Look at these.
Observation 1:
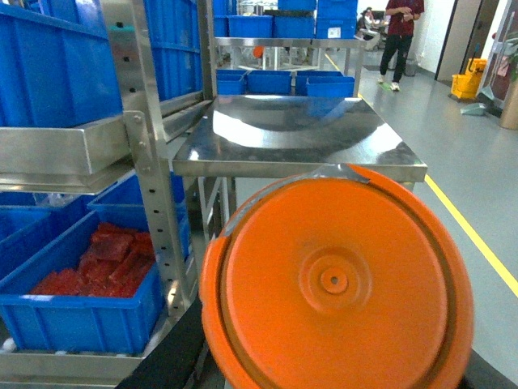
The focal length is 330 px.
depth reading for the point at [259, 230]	7 cm
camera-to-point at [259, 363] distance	6 cm
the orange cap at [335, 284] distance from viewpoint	7 cm
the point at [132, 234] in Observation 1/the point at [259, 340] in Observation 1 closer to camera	the point at [259, 340] in Observation 1
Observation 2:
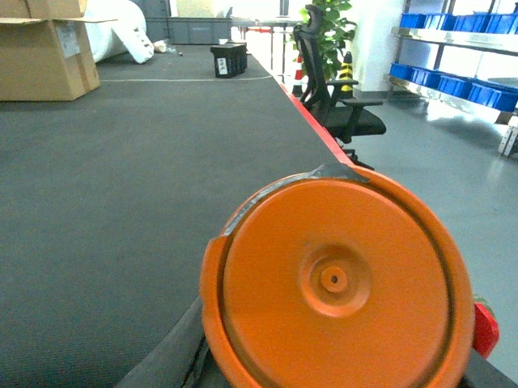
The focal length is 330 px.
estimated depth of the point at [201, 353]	7 cm
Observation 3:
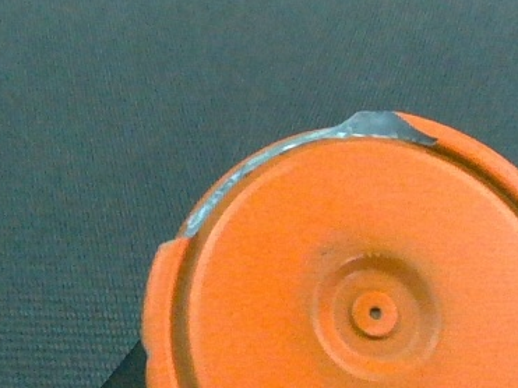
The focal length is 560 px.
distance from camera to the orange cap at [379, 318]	6 cm
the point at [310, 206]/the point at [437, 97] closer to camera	the point at [310, 206]
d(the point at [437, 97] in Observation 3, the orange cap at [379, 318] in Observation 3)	17 cm
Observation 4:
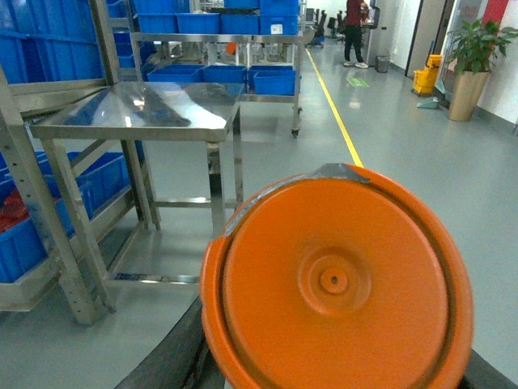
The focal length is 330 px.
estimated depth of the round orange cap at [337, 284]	7 cm
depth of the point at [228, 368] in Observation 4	6 cm
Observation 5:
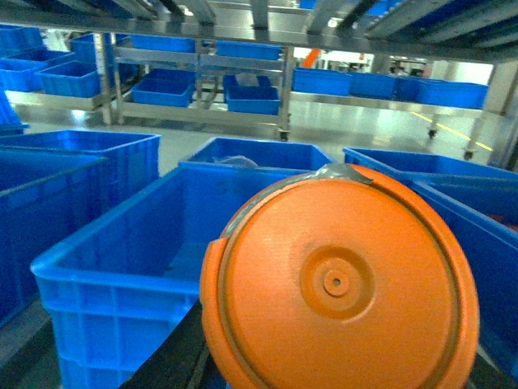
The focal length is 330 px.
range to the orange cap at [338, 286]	6 cm
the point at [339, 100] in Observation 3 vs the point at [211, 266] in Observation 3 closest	the point at [211, 266] in Observation 3
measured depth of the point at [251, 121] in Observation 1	96 cm
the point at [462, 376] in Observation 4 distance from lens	6 cm
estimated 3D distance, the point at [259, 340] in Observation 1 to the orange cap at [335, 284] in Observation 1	2 cm
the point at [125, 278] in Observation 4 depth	121 cm
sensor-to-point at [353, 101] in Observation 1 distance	118 cm
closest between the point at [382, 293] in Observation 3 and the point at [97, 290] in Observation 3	the point at [382, 293] in Observation 3
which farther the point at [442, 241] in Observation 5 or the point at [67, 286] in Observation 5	the point at [67, 286] in Observation 5
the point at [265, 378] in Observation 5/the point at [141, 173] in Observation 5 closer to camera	the point at [265, 378] in Observation 5
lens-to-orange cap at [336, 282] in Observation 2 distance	7 cm
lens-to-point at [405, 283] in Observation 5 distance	6 cm
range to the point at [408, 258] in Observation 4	7 cm
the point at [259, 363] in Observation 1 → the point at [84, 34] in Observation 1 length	71 cm
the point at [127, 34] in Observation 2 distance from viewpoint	176 cm
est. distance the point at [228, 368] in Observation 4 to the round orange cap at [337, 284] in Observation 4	3 cm
